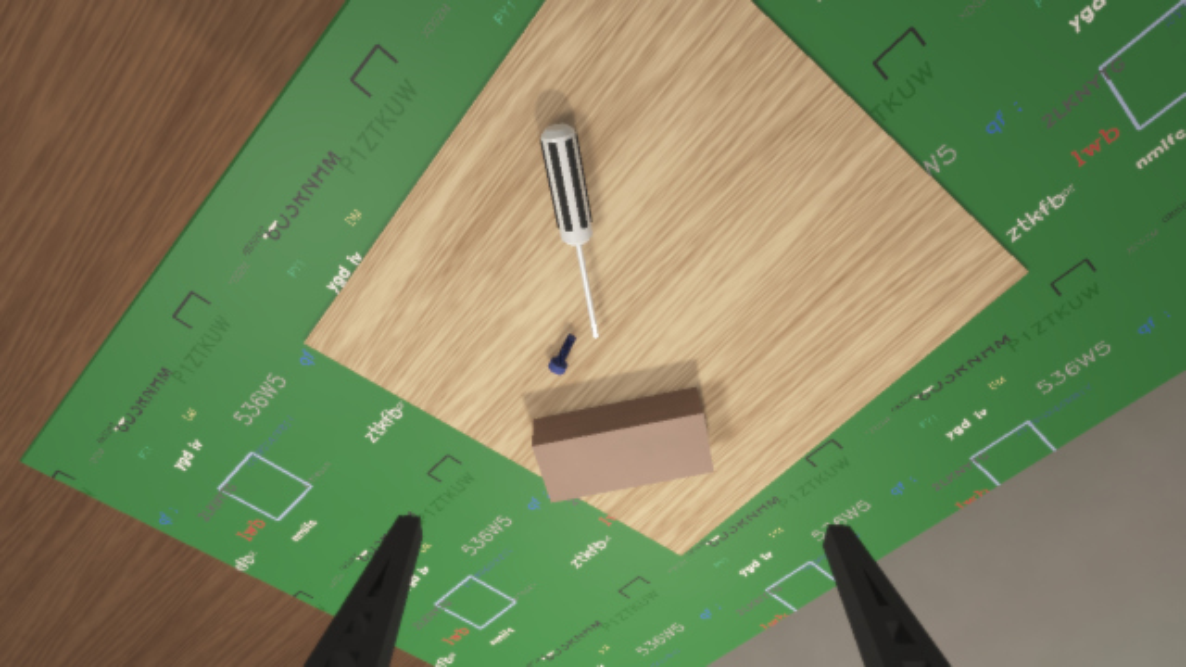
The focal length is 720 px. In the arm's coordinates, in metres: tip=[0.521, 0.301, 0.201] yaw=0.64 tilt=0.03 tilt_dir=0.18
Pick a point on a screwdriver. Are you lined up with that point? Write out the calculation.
Screwdriver: at (569, 197)
Spot straight below the gripper: (588, 138)
Gap right in the picture ≈ -0.009 m
Gap up in the picture ≈ -0.026 m
Picture right, in the arm's axes = (cos(yaw), sin(yaw)) = (cos(0.64), sin(0.64)) = (0.802, 0.597)
Picture up, in the arm's axes = (-sin(yaw), cos(yaw)) = (-0.597, 0.802)
Move = gap right · picture right + gap up · picture up = -0.009 · (0.802, 0.597) + (-0.026) · (-0.597, 0.802) = (0.008, -0.026) m
Target = tip + move = (0.521, 0.301) + (0.008, -0.026) = (0.529, 0.275) m
Length of the move = √(0.008² + (-0.026)²) = 0.027 m
Lined up (within 0.02 m)? 0.027 ≥ 0.02, so no
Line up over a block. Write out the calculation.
Block: at (621, 445)
Spot straight below the gripper: (588, 138)
Gap right in the picture ≈ 0.025 m
Gap up in the picture ≈ -0.186 m
Picture right, in the arm's axes = (cos(yaw), sin(yaw)) = (cos(0.64), sin(0.64)) = (0.802, 0.597)
Picture up, in the arm's axes = (-sin(yaw), cos(yaw)) = (-0.597, 0.802)
Move = gap right · picture right + gap up · picture up = 0.025 · (0.802, 0.597) + (-0.186) · (-0.597, 0.802) = (0.131, -0.134) m
Target = tip + move = (0.521, 0.301) + (0.131, -0.134) = (0.652, 0.167) m
Length of the move = √(0.131² + (-0.134)²) = 0.187 m
Lined up before moving (within 0.02 m)? 0.187 ≥ 0.02, so no
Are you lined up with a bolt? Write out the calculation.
Bolt: at (558, 360)
Spot straight below the gripper: (588, 138)
Gap right in the picture ≈ -0.015 m
Gap up in the picture ≈ -0.135 m
Picture right, in the arm's axes = (cos(yaw), sin(yaw)) = (cos(0.64), sin(0.64)) = (0.802, 0.597)
Picture up, in the arm's axes = (-sin(yaw), cos(yaw)) = (-0.597, 0.802)
Move = gap right · picture right + gap up · picture up = -0.015 · (0.802, 0.597) + (-0.135) · (-0.597, 0.802) = (0.069, -0.117) m
Target = tip + move = (0.521, 0.301) + (0.069, -0.117) = (0.590, 0.184) m
Length of the move = √(0.069² + (-0.117)²) = 0.136 m
Lined up (within 0.02 m)? 0.136 ≥ 0.02, so no
